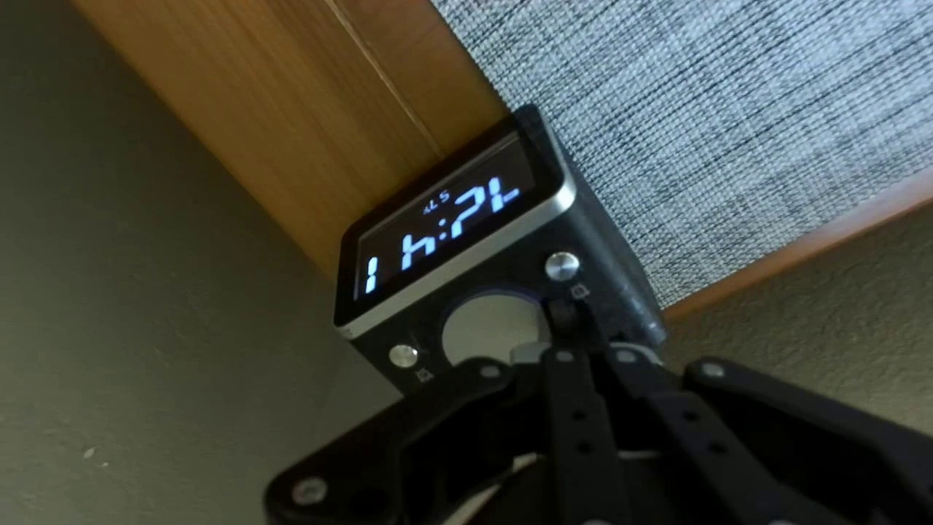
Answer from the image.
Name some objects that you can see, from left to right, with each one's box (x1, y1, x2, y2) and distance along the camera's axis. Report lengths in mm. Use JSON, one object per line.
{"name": "black digital alarm clock", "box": [335, 106, 666, 392], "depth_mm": 174}
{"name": "grey woven placemat", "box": [434, 0, 933, 306], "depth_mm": 212}

